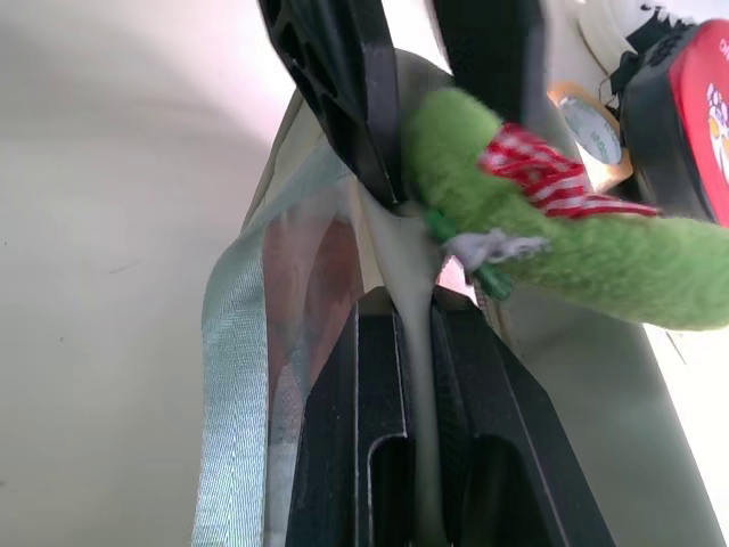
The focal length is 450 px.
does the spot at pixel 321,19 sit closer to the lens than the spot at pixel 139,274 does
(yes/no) Yes
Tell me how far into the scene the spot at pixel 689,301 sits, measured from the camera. 67 mm
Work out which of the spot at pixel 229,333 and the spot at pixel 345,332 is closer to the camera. The spot at pixel 345,332
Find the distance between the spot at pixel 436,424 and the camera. 66 mm
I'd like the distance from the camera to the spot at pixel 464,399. 60 mm
